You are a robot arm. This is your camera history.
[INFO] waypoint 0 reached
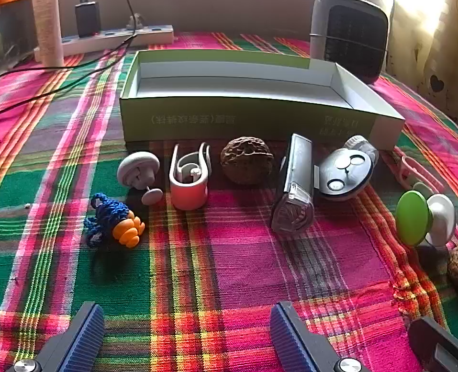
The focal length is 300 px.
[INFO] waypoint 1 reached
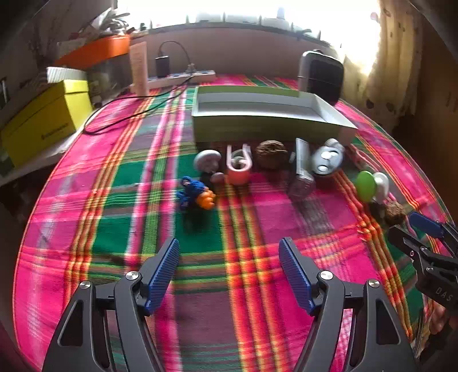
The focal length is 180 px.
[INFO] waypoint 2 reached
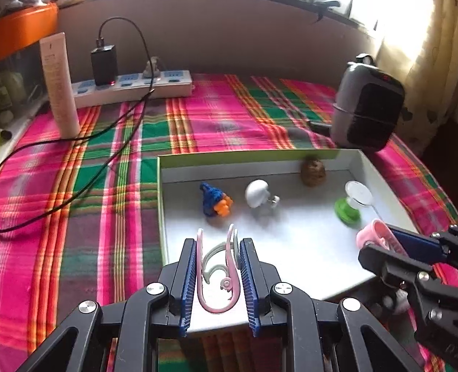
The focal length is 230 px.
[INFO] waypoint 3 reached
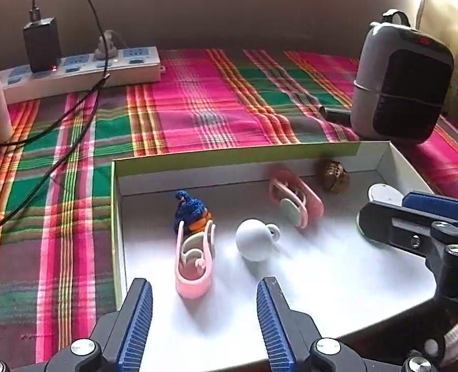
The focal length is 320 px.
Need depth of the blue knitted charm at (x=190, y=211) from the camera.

roughly 19.9 cm

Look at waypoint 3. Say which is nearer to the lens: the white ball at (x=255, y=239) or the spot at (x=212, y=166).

the white ball at (x=255, y=239)

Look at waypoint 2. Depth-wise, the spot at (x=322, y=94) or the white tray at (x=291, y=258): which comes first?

the white tray at (x=291, y=258)

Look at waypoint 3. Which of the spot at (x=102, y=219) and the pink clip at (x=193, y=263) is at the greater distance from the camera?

the spot at (x=102, y=219)

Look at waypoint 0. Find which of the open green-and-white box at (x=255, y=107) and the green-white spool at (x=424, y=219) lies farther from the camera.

the open green-and-white box

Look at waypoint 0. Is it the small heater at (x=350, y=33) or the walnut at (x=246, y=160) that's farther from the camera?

the small heater

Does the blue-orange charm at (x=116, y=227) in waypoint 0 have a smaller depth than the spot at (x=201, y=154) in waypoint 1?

yep

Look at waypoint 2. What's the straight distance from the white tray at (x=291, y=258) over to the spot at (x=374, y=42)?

roughly 75.4 cm

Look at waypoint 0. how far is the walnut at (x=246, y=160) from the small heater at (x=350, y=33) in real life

roughly 32.0 cm

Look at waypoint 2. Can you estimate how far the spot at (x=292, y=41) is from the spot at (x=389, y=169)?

roughly 41.0 cm

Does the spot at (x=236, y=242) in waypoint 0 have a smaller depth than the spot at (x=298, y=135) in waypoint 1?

yep

